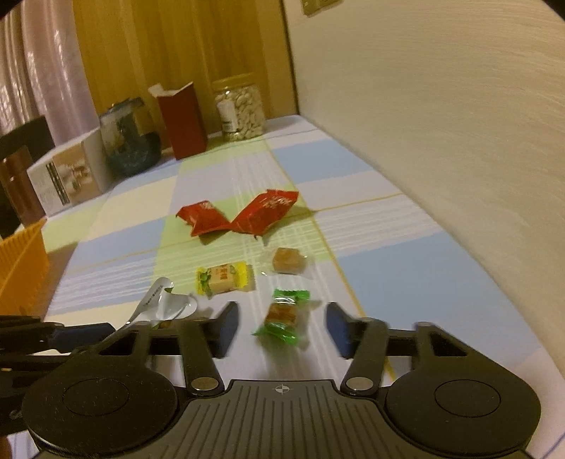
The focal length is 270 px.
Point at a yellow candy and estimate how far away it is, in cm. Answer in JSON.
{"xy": [224, 277], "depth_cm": 21.6}
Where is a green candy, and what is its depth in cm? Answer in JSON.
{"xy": [283, 316], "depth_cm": 17.3}
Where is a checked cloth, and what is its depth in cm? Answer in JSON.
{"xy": [371, 282], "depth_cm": 19.8}
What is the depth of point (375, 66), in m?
0.253
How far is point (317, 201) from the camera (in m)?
0.299
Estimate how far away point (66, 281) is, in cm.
26.4
